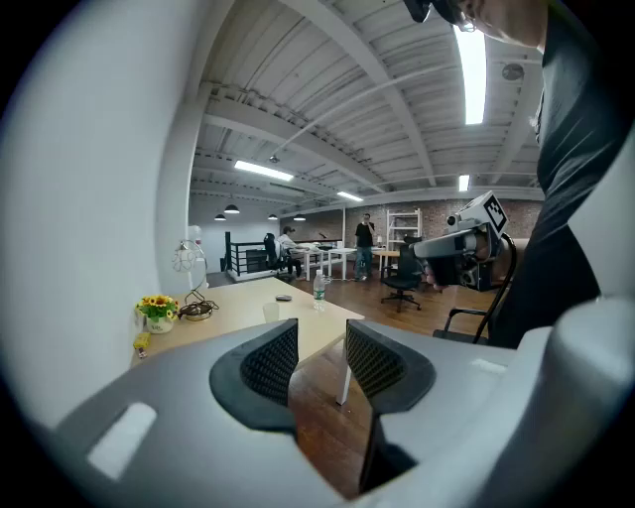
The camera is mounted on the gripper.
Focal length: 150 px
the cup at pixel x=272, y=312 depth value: 2.1 ft
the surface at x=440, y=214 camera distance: 12.3 ft
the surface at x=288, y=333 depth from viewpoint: 0.3 ft
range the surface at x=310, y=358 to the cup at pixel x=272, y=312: 0.9 ft
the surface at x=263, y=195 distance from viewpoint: 17.2 ft
